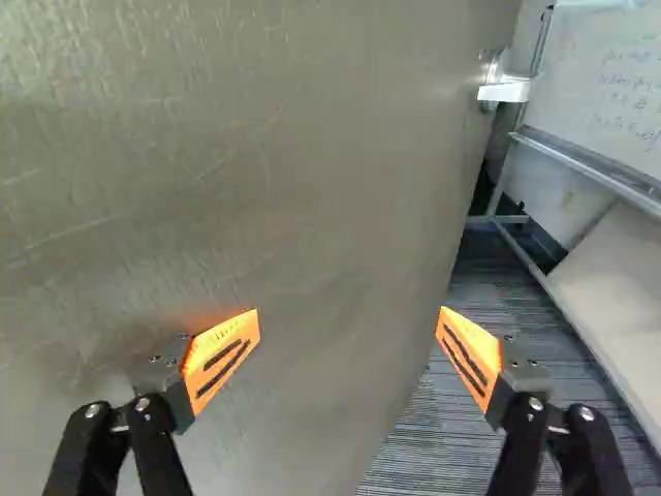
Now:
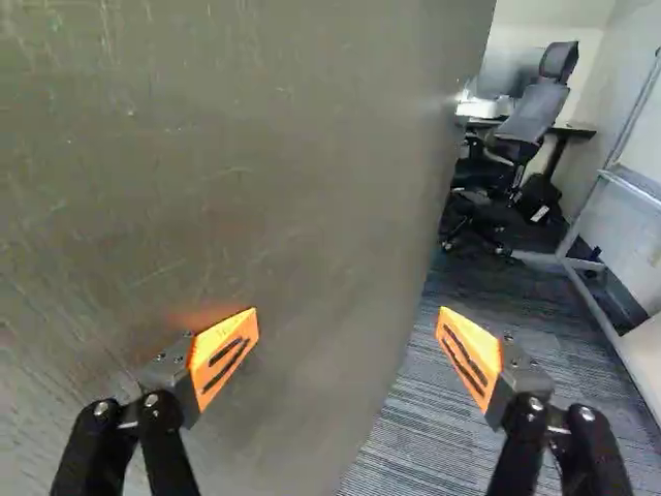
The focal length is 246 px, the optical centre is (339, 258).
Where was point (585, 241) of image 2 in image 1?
[510, 198]
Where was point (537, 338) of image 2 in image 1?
[478, 290]
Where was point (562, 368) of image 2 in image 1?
[502, 311]
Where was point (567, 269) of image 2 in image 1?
[497, 225]
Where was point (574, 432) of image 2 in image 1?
on the gripper
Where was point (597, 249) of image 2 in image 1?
[521, 203]
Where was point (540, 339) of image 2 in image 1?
[481, 290]
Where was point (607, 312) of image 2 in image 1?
[534, 256]
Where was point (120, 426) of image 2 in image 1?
on the gripper
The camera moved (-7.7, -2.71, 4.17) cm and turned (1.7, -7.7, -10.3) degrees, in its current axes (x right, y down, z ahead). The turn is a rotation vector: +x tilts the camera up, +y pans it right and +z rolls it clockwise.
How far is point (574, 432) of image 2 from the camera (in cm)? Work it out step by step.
Match in image 1: it moves with the camera, so can't triangulate
Estimated depth ≈ 9.4 cm
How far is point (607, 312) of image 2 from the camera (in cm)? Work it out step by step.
Match in image 1: (534, 256)
Lens distortion: too large to triangulate
Estimated depth ≈ 133.3 cm
